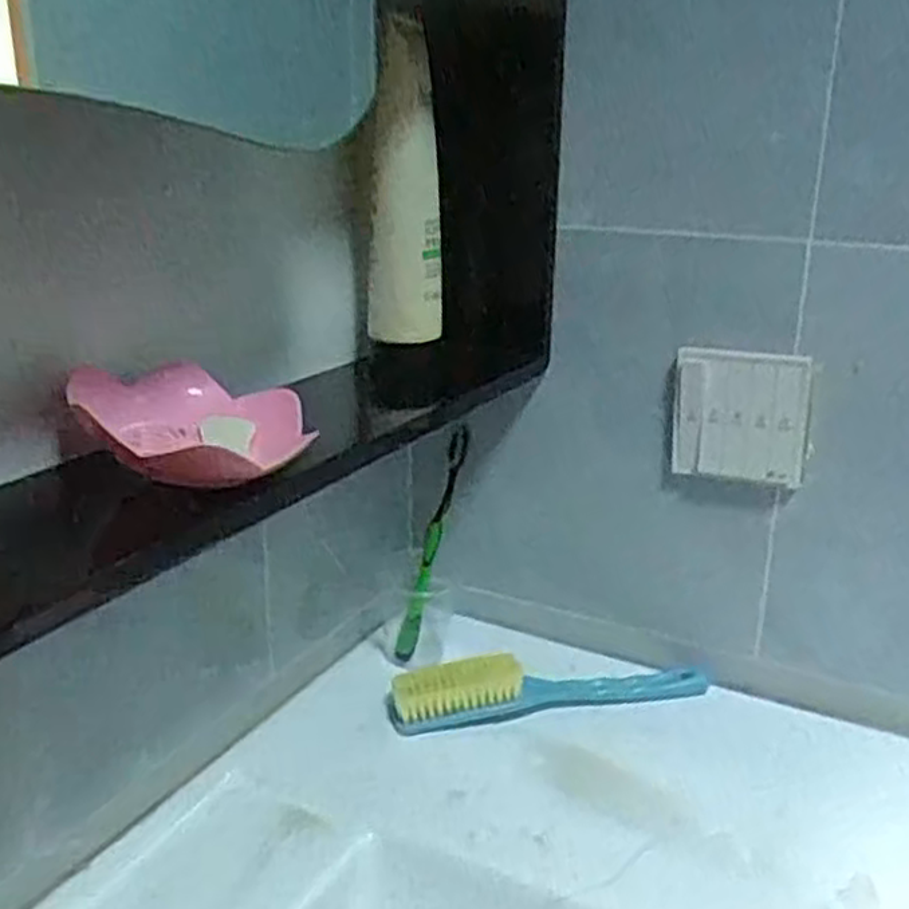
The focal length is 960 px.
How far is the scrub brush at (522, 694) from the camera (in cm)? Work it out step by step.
Opposite edges: (388, 717), (702, 673)
Real span across the view: about 22.3 cm
Span in the image = sqrt((702 - 388)^2 + (717 - 673)^2) = 317 px
Depth = focal length * real span / span in the image = 960 * 22.3 / 317 = 67.5 cm
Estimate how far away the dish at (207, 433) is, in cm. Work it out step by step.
Opposite edges: (84, 432), (318, 433)
Real span across the view: about 10.7 cm
Span in the image = sqrt((318 - 84)^2 + (433 - 432)^2) = 234 px
Depth = focal length * real span / span in the image = 960 * 10.7 / 234 = 43.9 cm
